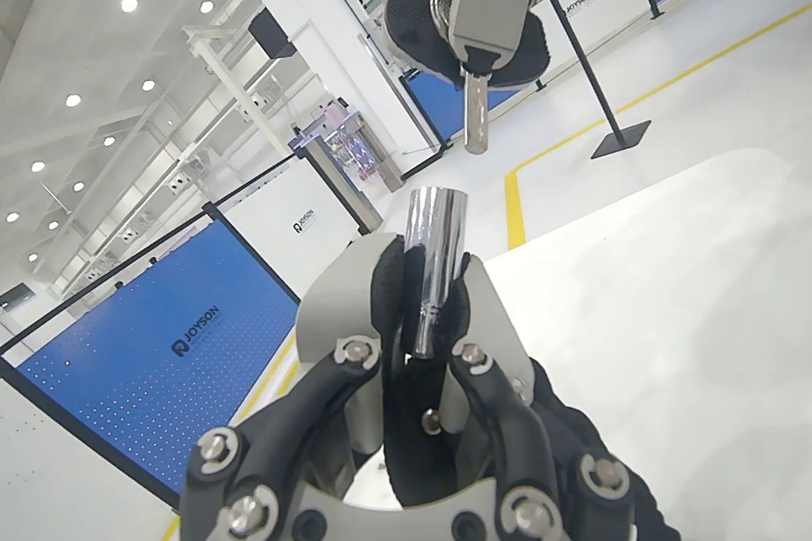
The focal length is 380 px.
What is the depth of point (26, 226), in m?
5.953
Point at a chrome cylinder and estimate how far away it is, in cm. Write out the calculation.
Location: (436, 212)
Edge pixels: (426, 358), (438, 187)
Size in pixels = sqrt((438 - 426)^2 + (358 - 187)^2) = 171 px
True size ≈ 5.3 cm
Distance = focal length * true size / size in pixels = 380 * 5.3 / 171 = 11.8 cm
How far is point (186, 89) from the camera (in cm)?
581.3
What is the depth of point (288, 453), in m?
0.070
